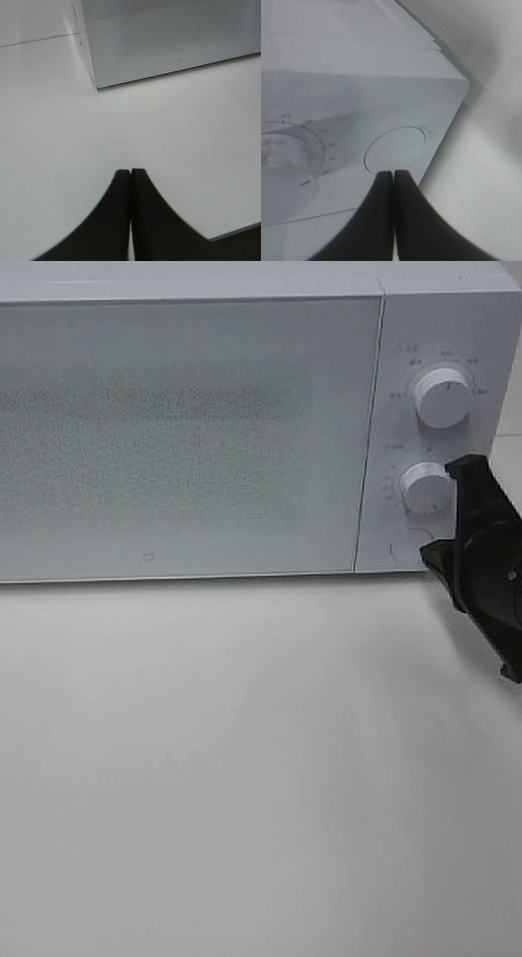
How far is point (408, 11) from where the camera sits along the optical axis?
24.2cm

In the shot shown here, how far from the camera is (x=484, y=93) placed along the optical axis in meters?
0.178

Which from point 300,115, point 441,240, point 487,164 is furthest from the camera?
point 487,164

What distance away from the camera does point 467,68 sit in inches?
7.42

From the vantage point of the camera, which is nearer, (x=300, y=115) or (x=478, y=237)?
(x=300, y=115)

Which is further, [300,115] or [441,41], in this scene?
[441,41]

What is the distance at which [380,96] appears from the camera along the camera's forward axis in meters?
0.141

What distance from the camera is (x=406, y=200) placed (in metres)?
0.094

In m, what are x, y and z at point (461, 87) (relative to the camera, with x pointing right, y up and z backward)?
(0.032, 0.020, -0.160)

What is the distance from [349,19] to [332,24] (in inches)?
0.56

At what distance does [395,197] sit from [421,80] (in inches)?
2.50

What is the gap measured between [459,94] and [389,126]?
36 mm

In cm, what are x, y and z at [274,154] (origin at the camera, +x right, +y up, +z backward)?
(-4.0, -0.8, -12.0)

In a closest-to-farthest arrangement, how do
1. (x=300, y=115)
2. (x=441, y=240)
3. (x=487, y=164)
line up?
(x=441, y=240)
(x=300, y=115)
(x=487, y=164)

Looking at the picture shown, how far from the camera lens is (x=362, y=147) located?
154 millimetres

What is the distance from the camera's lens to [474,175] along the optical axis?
186 millimetres

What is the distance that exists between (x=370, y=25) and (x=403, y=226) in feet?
0.383

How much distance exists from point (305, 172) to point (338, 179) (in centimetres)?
3.7

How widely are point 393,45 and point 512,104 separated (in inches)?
2.41

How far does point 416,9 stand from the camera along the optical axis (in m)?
0.229

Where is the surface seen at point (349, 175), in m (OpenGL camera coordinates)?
(-0.019, -0.021, -0.162)

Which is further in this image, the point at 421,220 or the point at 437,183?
the point at 437,183

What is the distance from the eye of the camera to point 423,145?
0.175 m
